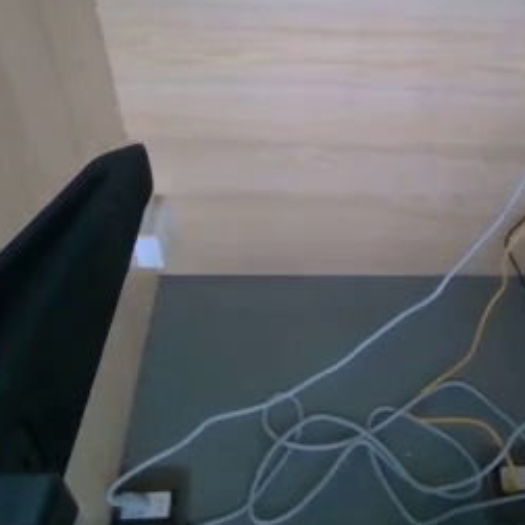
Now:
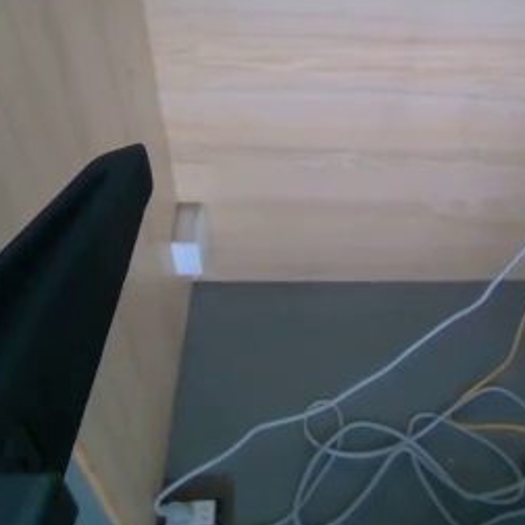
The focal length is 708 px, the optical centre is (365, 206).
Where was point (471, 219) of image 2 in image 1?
[433, 214]
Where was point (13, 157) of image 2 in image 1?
out of view
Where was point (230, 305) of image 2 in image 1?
[193, 298]
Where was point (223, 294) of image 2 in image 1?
[185, 287]
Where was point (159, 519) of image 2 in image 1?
[113, 510]
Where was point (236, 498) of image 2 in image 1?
[191, 490]
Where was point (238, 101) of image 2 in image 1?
[192, 93]
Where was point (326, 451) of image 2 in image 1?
[283, 443]
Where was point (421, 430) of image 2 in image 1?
[380, 423]
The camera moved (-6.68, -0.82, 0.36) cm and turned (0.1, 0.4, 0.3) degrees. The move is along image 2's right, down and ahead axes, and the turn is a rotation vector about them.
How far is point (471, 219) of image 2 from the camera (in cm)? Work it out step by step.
In image 1: (433, 214)
Lens distortion: small
Corrected for the turn = (433, 214) rotated by (-0.1, -0.4, -0.3) degrees = (428, 215)
Disparity in x = 428 - 471 = -43 px
Pixels from centre = 428 - 365 = 63 px
Depth = (focal length · move right - pixels from centre · move ahead) / disparity = (708 · (-6.68) - 63 · 0.36) / (-43) = (-4729.44 - 22.68) / (-43) = -4752.12 / (-43) = 110.5 cm
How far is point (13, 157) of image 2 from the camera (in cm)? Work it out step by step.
In image 1: out of view, so can't triangulate
Depth ≈ 46.3 cm
